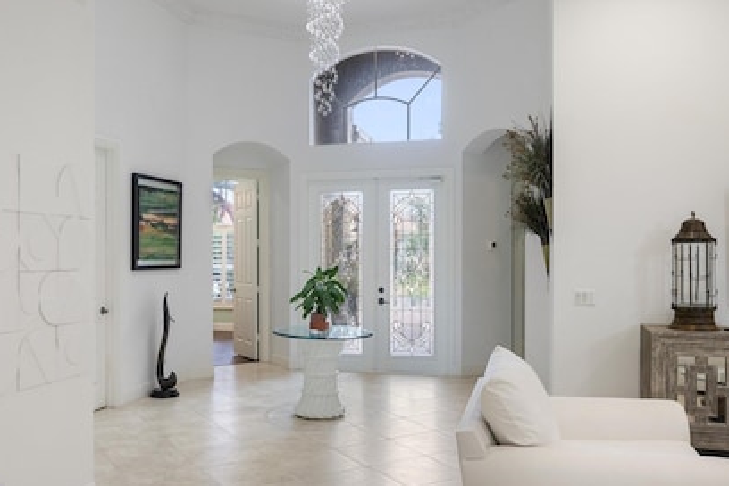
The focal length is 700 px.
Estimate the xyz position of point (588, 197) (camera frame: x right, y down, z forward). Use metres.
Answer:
(1.51, -0.30, 4.83)

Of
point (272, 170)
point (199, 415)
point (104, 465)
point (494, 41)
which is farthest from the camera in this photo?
point (272, 170)

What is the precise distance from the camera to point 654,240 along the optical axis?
473 centimetres

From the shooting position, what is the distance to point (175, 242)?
6.76m

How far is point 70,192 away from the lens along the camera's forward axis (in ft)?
11.2

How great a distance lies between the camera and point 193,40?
721cm

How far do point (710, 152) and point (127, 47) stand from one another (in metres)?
4.63

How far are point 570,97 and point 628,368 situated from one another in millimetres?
1870

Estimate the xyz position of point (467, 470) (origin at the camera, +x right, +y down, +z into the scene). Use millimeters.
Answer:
(381, 849, 2579)

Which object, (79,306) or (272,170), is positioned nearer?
(79,306)

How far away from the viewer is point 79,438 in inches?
136

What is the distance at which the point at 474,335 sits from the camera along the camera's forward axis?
760 centimetres

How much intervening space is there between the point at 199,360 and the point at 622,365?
167 inches

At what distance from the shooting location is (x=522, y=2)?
22.0ft

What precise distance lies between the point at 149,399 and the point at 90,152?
325 cm

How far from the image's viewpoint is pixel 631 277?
4.75 metres

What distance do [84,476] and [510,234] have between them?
5310mm

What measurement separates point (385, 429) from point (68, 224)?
2.90 metres

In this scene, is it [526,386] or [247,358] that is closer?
[526,386]

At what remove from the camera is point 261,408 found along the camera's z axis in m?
5.91

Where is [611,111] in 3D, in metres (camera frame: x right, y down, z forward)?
(1.64, -0.87, 4.81)

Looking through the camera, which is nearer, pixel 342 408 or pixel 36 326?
pixel 36 326

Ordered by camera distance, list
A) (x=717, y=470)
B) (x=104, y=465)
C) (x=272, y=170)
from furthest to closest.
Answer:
(x=272, y=170)
(x=104, y=465)
(x=717, y=470)
